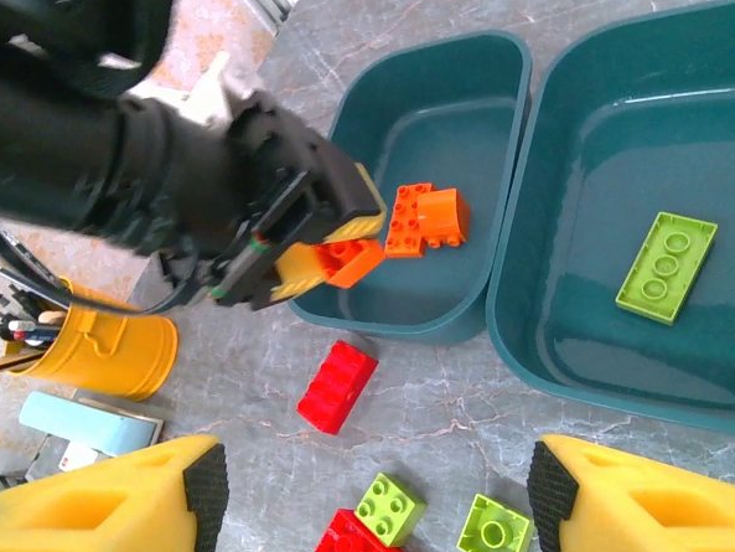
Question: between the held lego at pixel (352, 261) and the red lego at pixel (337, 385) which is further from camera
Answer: the red lego

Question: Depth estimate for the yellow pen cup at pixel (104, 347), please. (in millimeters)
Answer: 432 mm

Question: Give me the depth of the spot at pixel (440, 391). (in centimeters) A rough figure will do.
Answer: 33 cm

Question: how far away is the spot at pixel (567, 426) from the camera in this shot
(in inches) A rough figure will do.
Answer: 11 in

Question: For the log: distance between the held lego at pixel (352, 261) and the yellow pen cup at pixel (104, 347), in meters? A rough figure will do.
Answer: 0.28 m

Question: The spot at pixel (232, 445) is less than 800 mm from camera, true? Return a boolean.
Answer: true

